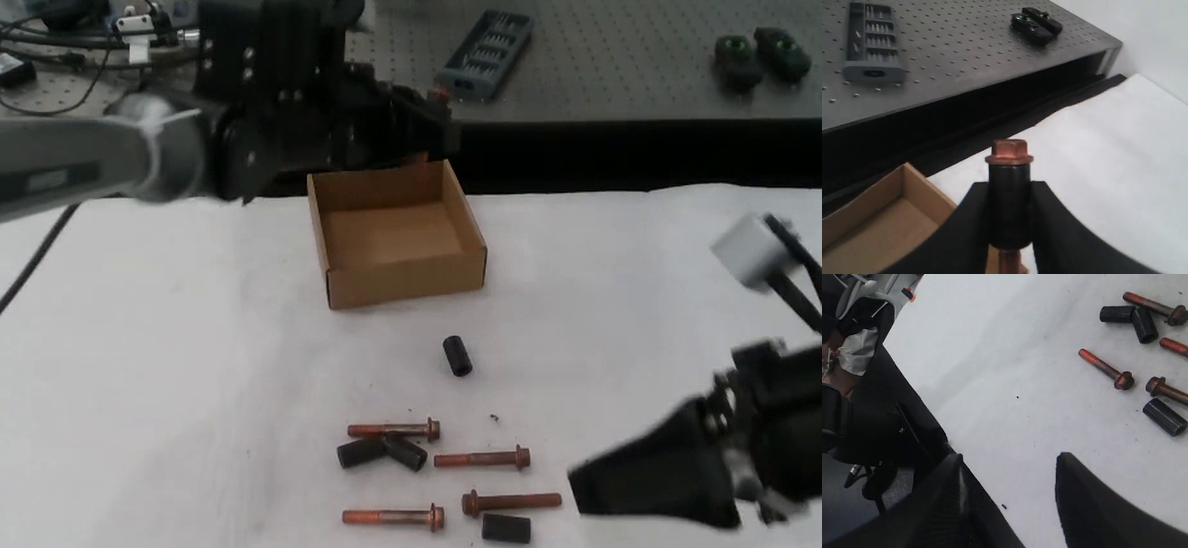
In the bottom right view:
Between the bolt at pixel column 1106, row 368 and the sleeve at pixel column 1165, row 417, the object deeper in the scene is the bolt.
Between pixel column 842, row 526 and pixel column 882, row 339, the object deeper in the scene is pixel column 882, row 339.
Between pixel column 1076, row 431 and pixel column 955, row 373, the object deeper in the scene is pixel column 955, row 373.
